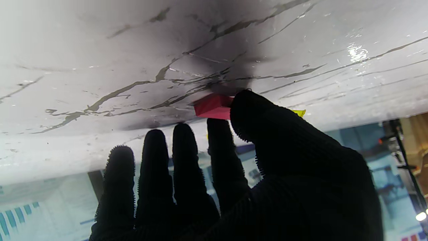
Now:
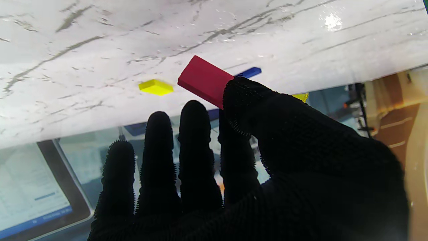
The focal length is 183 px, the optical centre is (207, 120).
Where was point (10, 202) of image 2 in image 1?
[59, 224]
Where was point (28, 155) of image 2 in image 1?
[78, 181]
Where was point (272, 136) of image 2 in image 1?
on the gripper
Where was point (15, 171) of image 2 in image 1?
[67, 195]
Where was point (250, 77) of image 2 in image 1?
hidden
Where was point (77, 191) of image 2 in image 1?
hidden
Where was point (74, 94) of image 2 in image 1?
hidden
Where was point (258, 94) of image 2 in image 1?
on the gripper
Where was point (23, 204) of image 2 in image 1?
[69, 227]
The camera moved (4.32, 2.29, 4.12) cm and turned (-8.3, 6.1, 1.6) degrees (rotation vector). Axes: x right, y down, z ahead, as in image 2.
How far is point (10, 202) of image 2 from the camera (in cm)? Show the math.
Same point in image 1: (59, 224)
Lens distortion: too large to triangulate
Estimated depth ≈ 45.5 cm
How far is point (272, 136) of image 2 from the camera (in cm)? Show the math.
Same point in image 1: it moves with the camera, so can't triangulate
Estimated depth ≈ 6.8 cm
